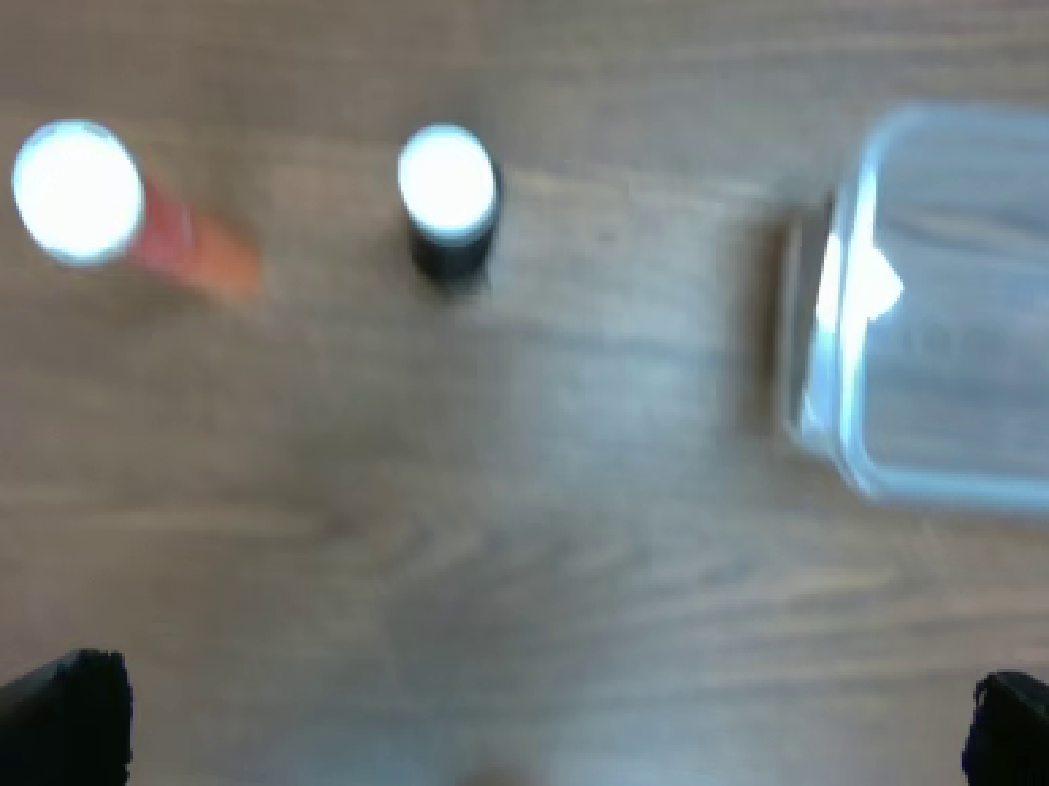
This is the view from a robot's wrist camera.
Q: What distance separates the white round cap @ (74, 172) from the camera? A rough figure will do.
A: 24 cm
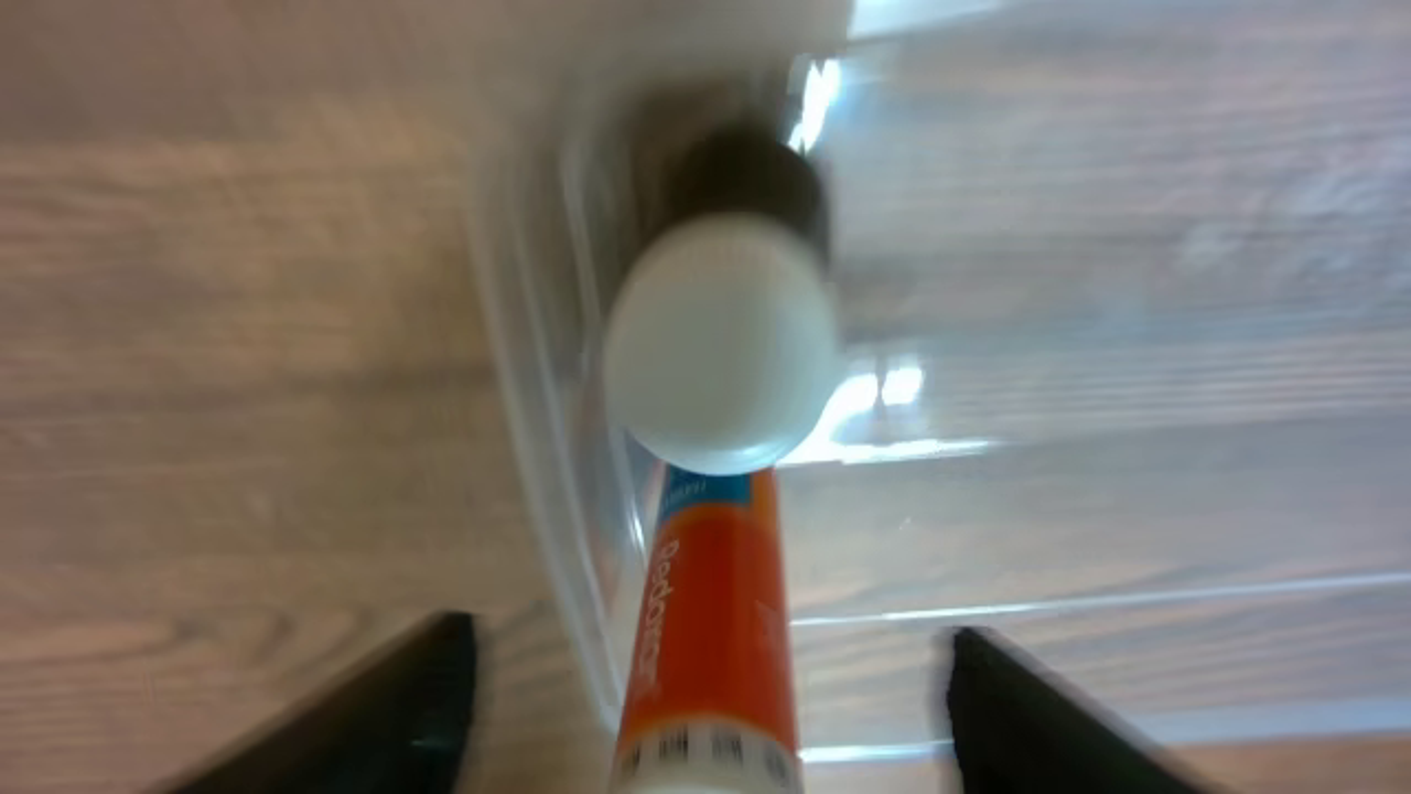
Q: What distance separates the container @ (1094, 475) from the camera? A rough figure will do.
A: 22 cm
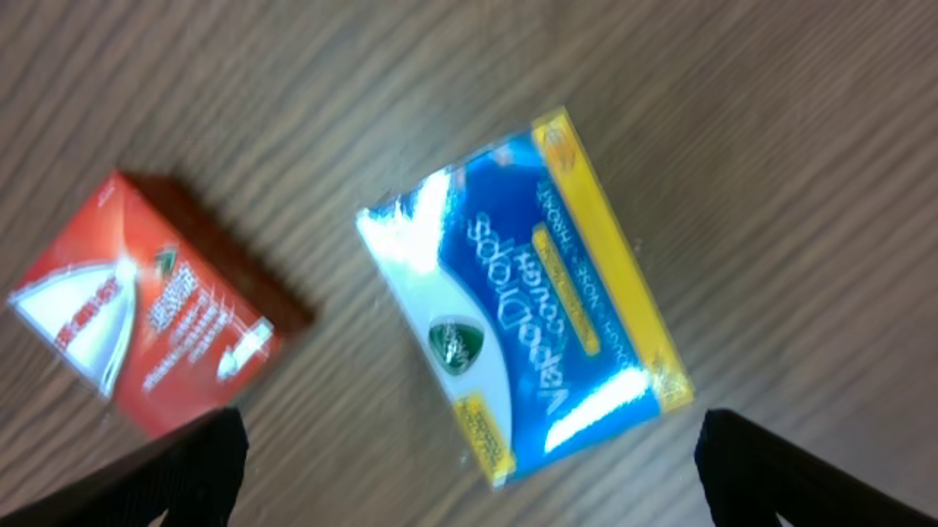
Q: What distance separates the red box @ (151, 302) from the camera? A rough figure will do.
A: 17 cm
